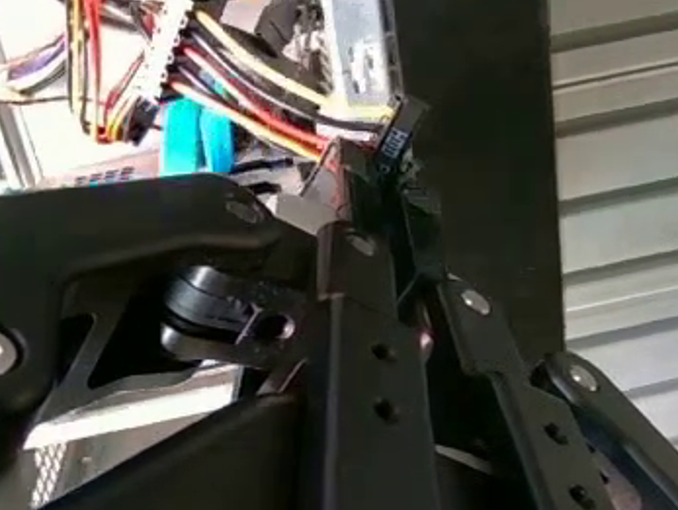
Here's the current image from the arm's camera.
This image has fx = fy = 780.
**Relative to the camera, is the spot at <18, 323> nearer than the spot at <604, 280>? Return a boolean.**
True

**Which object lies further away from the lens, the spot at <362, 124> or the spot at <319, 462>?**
The spot at <362, 124>.

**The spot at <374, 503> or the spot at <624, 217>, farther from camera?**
The spot at <624, 217>.

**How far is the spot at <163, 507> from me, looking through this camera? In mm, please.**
Around 68 millimeters.

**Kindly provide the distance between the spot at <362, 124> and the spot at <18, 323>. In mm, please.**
Around 114 millimeters.

